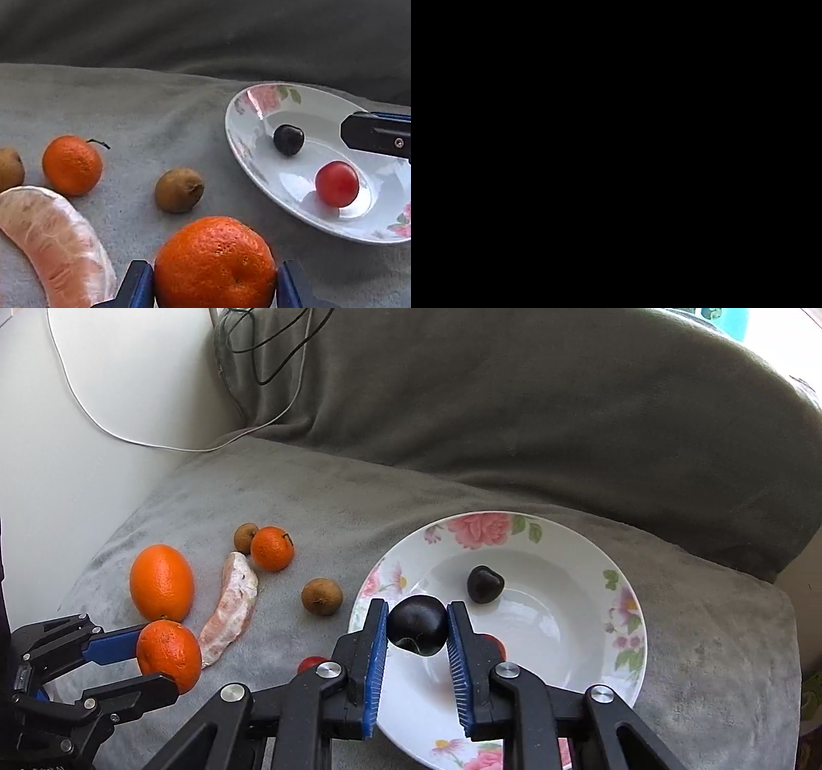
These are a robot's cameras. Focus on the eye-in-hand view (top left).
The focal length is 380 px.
the red cherry tomato at column 337, row 183 breadth: 0.032 m
sensor-to-red cherry tomato at column 337, row 183 distance: 0.251 m
distant one of the small mandarin at column 72, row 165, the peeled citrus segment at column 56, row 251: The small mandarin
the small mandarin at column 72, row 165 / the red cherry tomato at column 337, row 183 distance: 0.170 m
